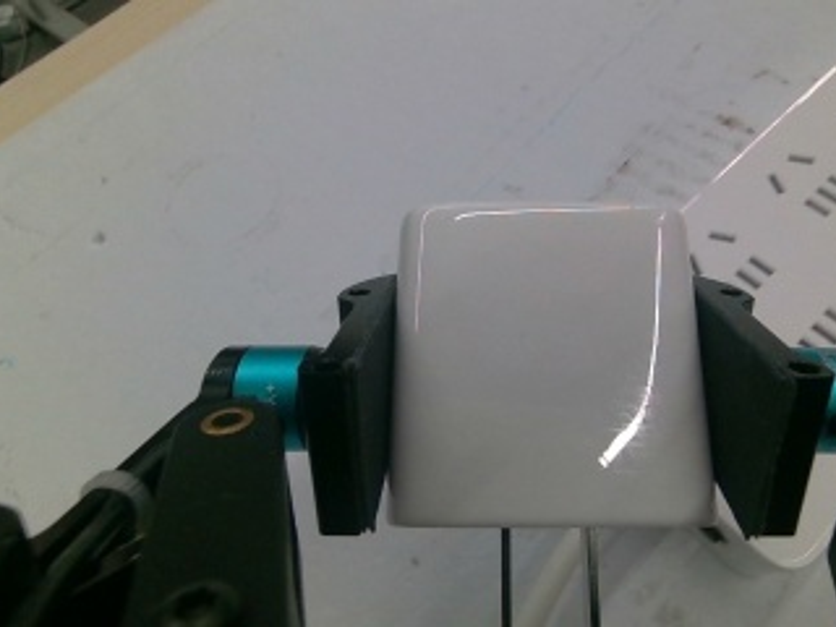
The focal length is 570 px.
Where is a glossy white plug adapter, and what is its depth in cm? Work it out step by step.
Pixel: (552, 424)
Edge pixels: (551, 207), (551, 523)
Span in the image = 523 - 207 = 316 px
Actual span ~ 4.3 cm
Depth = focal length * actual span / span in the image = 570 * 4.3 / 316 = 7.8 cm
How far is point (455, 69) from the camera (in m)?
0.262
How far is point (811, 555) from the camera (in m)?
0.144
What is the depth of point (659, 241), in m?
0.080
